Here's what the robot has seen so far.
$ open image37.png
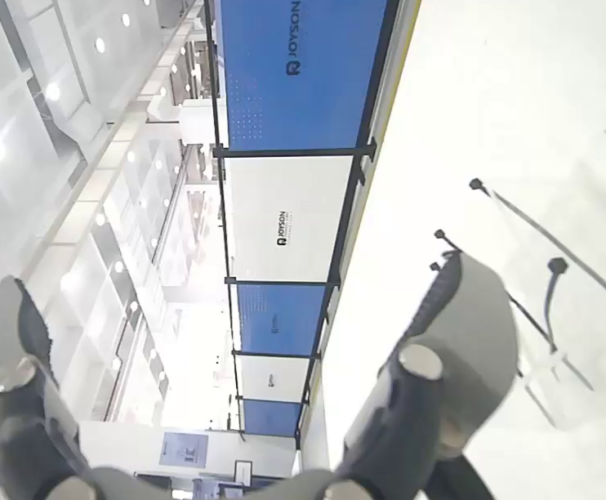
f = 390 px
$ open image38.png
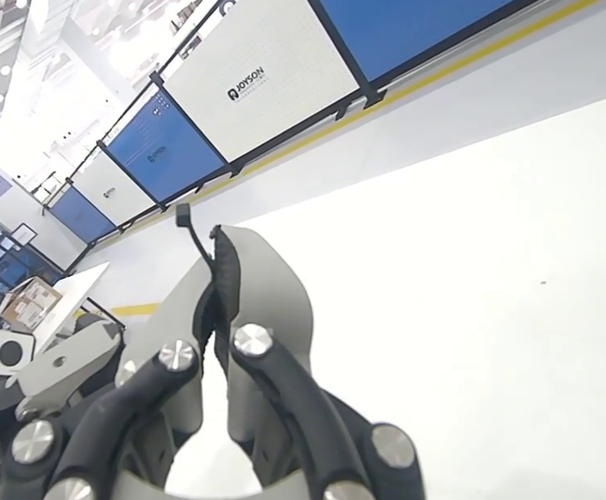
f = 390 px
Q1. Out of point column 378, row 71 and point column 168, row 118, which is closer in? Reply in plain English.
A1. I'd say point column 378, row 71.

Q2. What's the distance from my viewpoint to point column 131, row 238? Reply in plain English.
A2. Somewhere near 3.83 metres.

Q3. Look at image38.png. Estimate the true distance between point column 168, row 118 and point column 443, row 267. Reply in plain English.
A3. Looks like 3.22 metres.

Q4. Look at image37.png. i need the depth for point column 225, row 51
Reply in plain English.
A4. Depth: 2.25 metres.

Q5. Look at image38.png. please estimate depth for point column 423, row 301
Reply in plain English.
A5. Maybe 0.37 metres.

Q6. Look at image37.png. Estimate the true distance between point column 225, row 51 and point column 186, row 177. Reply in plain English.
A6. They're about 5.76 metres apart.

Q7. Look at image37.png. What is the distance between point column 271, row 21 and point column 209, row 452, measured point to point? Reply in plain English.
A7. Around 5.39 metres, point to point.

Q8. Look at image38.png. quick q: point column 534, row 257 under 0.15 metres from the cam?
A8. No

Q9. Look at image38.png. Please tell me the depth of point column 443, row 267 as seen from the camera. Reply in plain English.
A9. 0.38 metres from the camera.

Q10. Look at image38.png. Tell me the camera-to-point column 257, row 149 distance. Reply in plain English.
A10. 3.10 metres, roughly.

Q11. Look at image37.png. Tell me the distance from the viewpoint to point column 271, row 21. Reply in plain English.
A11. Looks like 2.18 metres.

